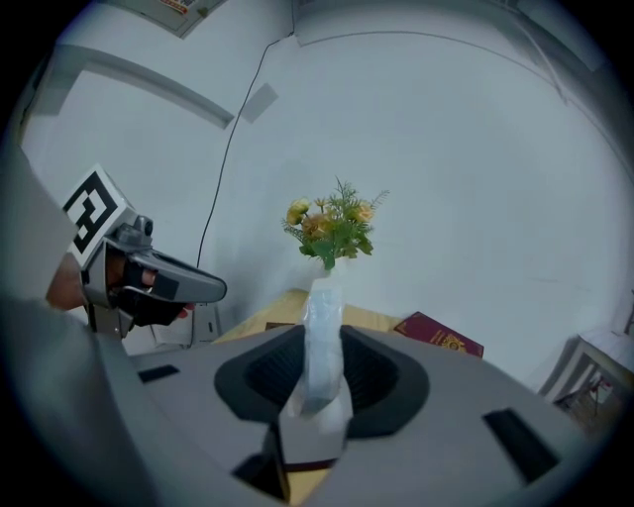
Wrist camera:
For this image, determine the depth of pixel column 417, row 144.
The camera is 14.3 inches from pixel column 417, row 144.
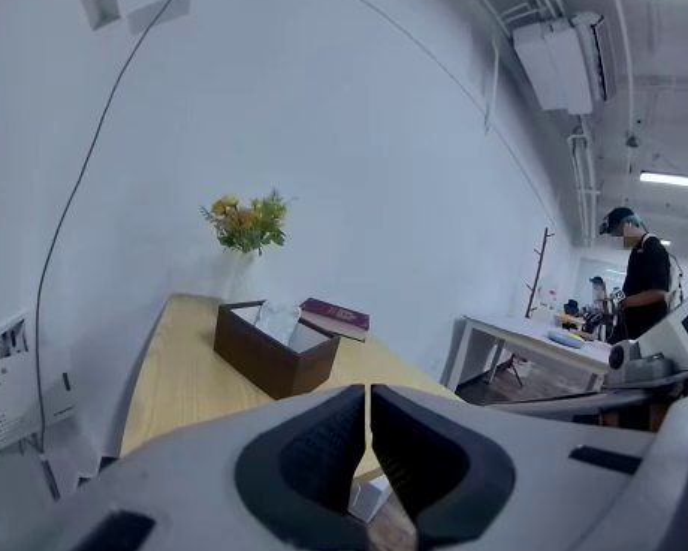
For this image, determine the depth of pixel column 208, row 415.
The camera is 10.2 inches from pixel column 208, row 415.
